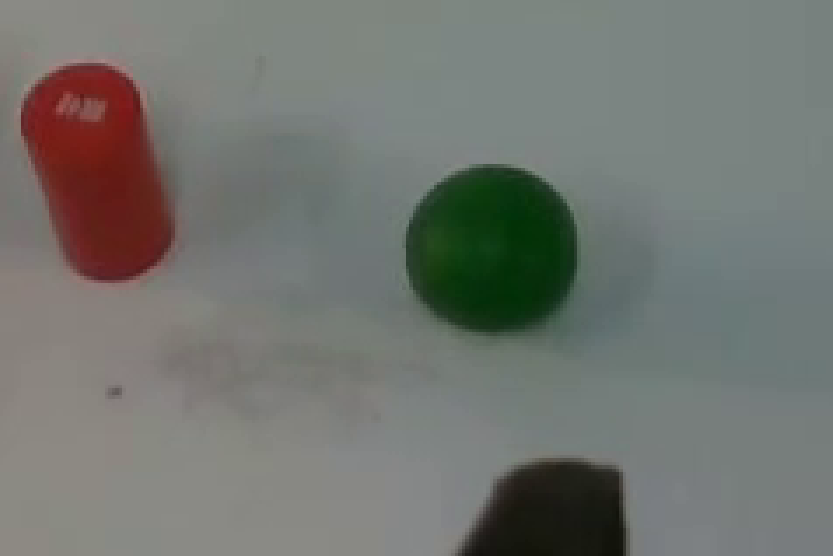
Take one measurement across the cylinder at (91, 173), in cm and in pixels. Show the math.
Actual size ≈ 2.6 cm
Opposite edges: (44, 190), (151, 154)
Size in pixels = sqrt((151 - 44)^2 + (190 - 154)^2) = 113 px
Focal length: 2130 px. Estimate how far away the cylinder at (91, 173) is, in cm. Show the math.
Distance = focal length * actual size / size in pixels = 2130 * 2.6 / 113 = 49.0 cm
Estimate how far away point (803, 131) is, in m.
0.602
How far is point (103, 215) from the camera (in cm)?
53.4
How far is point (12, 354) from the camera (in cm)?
54.4
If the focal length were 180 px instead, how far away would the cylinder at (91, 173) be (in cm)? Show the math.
Distance = focal length * actual size / size in pixels = 180 * 2.6 / 113 = 4.1 cm
